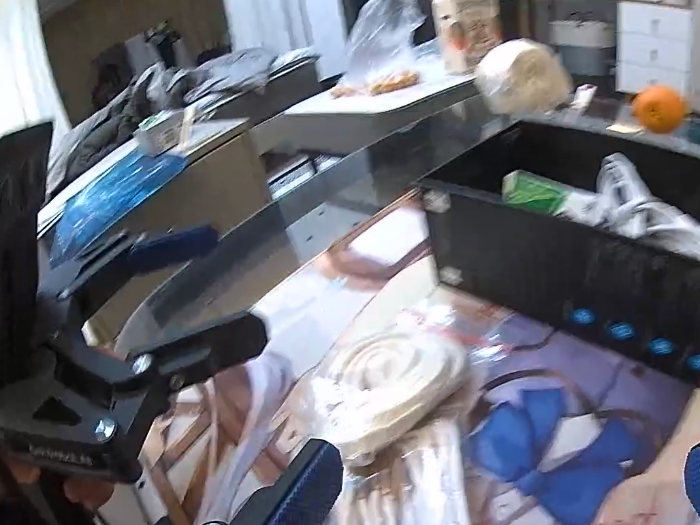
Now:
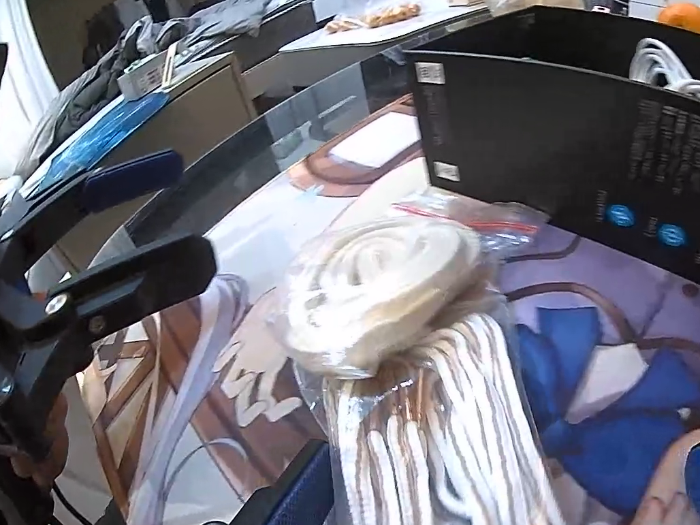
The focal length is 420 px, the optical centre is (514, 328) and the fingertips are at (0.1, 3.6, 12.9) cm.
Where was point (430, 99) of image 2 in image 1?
[435, 218]
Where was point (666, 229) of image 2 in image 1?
[618, 326]
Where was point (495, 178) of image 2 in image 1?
[488, 285]
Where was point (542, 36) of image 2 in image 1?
[527, 142]
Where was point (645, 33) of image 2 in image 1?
[611, 149]
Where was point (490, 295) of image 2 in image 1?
[470, 396]
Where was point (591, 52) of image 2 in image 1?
[567, 160]
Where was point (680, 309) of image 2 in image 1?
[628, 386]
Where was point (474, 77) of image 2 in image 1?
[468, 210]
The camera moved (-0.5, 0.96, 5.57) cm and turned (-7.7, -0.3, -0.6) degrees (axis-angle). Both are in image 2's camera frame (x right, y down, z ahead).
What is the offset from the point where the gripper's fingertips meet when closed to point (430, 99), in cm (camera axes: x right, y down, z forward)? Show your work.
Same point in image 1: (435, 218)
Lens distortion: too large to triangulate
Depth ~ 15.8 cm
Right of the camera ~ -3.6 cm
Down from the camera ~ -9.8 cm
Offset = (right, down, depth) - fingertips = (-3.6, -9.8, 15.8) - (0.1, 3.6, 12.9) = (-3.7, -13.4, 2.9) cm
Between the fingers? no
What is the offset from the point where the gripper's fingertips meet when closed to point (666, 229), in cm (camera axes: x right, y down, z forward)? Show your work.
Same point in image 1: (618, 326)
Lens distortion: too large to triangulate
Depth ~ 14.5 cm
Right of the camera ~ 5.6 cm
Down from the camera ~ -3.6 cm
Offset = (right, down, depth) - fingertips = (5.6, -3.6, 14.5) - (0.1, 3.6, 12.9) = (5.5, -7.2, 1.6) cm
Between the fingers? no
